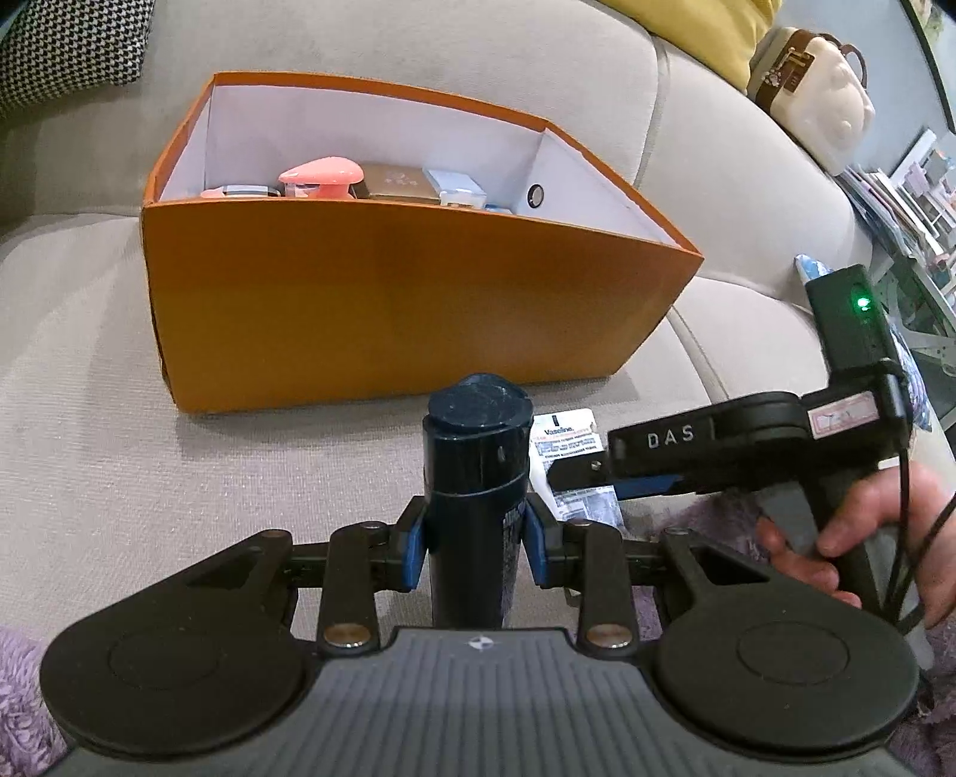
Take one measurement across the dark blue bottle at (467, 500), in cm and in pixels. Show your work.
True size ≈ 2.6 cm
Edges: (426, 499), (523, 503)
Size in pixels = sqrt((523 - 426)^2 + (503 - 499)^2) = 97 px
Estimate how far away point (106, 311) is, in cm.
20.5
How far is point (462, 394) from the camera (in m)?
0.118
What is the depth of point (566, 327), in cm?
25.3
